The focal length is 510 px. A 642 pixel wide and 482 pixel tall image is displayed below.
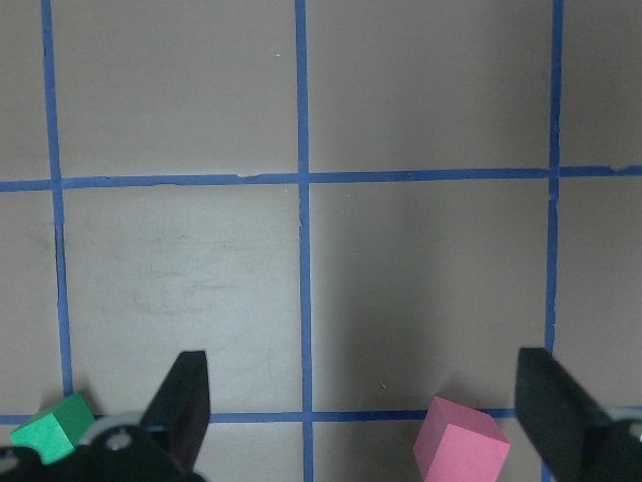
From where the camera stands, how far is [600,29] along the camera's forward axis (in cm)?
47.2

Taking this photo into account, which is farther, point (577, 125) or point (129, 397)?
point (129, 397)

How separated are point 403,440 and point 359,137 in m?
0.303

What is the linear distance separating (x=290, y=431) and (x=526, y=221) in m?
0.309

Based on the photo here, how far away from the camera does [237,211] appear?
0.494m

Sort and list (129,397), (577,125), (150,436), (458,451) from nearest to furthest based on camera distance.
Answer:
(150,436) → (458,451) → (577,125) → (129,397)

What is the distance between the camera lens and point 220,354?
50.8 cm

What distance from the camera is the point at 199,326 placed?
0.506m

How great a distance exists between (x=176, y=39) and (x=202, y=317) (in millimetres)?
265

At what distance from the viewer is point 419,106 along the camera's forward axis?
482mm

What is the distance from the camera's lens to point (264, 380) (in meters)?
0.510

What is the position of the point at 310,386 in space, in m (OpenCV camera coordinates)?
(-0.010, 0.144, 0.509)

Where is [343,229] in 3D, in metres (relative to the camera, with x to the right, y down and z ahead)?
(0.022, -0.011, 0.494)

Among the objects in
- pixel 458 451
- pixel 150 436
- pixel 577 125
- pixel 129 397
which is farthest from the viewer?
pixel 129 397

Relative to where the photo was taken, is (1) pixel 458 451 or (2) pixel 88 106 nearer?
(1) pixel 458 451

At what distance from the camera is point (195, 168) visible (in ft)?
1.610

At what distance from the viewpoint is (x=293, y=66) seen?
0.480 m

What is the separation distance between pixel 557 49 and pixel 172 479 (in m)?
0.511

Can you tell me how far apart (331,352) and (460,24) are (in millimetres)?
335

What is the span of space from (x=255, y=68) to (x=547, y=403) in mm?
426

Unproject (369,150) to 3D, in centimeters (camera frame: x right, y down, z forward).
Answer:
(4.6, -8.6, 48.7)

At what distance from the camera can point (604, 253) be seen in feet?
1.617

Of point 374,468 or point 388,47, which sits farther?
point 374,468
